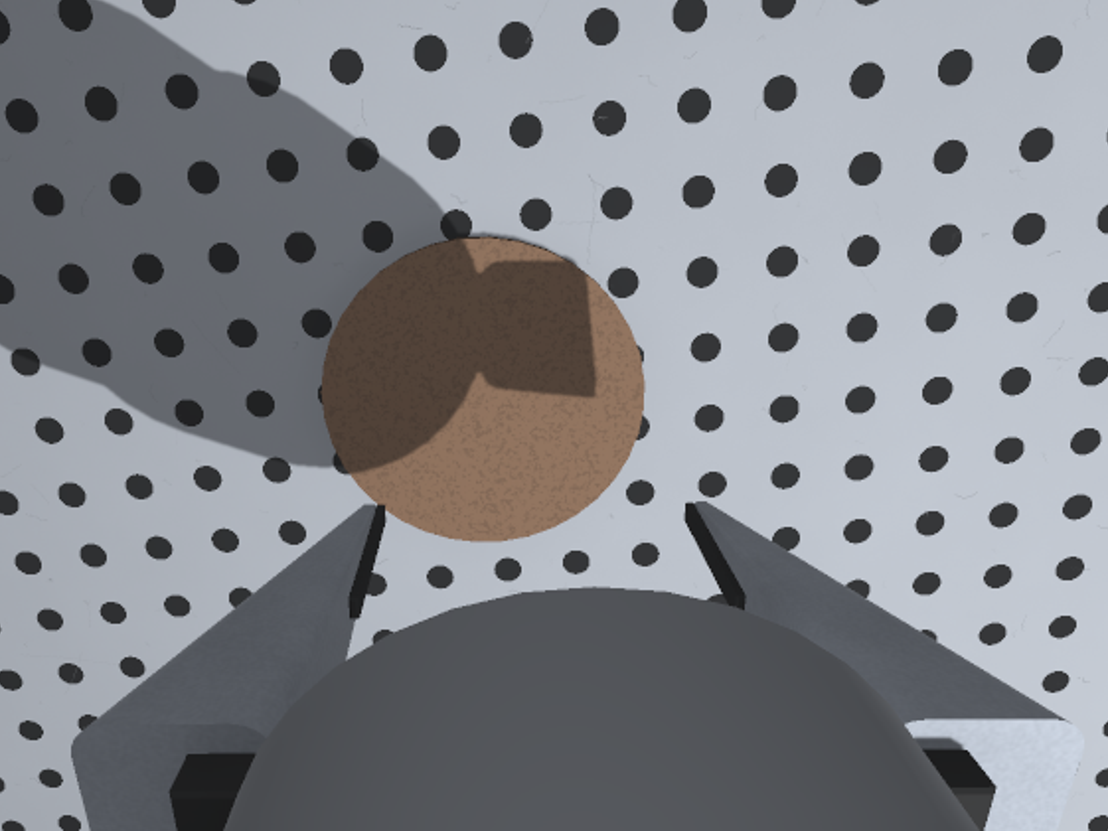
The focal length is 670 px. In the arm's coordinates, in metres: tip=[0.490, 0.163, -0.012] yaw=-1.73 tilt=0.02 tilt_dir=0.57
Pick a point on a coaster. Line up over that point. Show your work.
Coaster: pixel (482, 389)
Going straight down, the gripper lands at: (526, 424)
Gap right in the picture ≈ -0.013 m
Gap up in the picture ≈ 0.011 m
Picture right, in the arm's axes = (cos(yaw), sin(yaw)) = (cos(-1.73), sin(-1.73)) = (-0.159, -0.987)
Picture up, in the arm's axes = (-sin(yaw), cos(yaw)) = (0.987, -0.159)
Move = gap right × picture right + gap up × picture up = -0.013 × (-0.159, -0.987) + 0.011 × (0.987, -0.159) = (0.013, 0.011) m
New position = tip + move = (0.490, 0.163) + (0.013, 0.011) = (0.503, 0.174) m
Distance to move = √(0.013² + 0.011²) = 0.017 m
Lined up already (within 0.02 m)? 0.017 < 0.02, so yes
